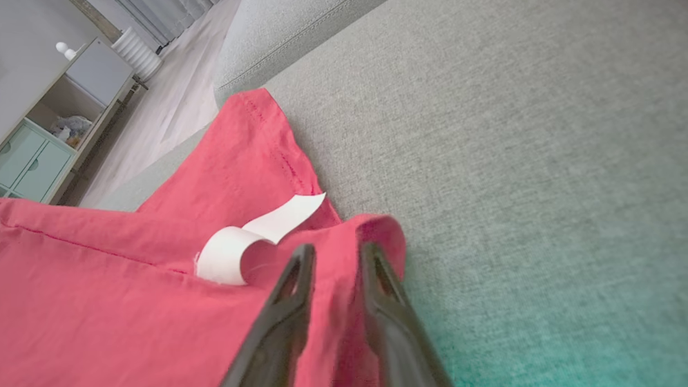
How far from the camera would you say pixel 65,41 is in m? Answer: 2.54 m
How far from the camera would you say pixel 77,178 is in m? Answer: 2.19 m
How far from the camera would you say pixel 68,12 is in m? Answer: 2.65 m
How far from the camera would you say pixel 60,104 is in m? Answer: 2.28 m
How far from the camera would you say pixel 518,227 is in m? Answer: 0.11 m
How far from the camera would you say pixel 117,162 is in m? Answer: 1.98 m
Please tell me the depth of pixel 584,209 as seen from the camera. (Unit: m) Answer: 0.10 m
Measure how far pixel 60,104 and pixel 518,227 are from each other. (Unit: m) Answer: 3.01 m
